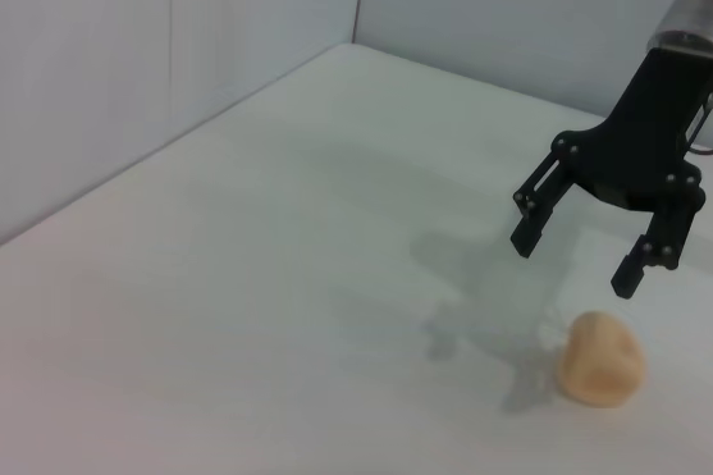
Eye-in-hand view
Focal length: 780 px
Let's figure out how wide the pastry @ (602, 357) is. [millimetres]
That'd be about 53 mm.
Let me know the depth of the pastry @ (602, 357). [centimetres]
The camera is 49.5 cm from the pastry @ (602, 357).
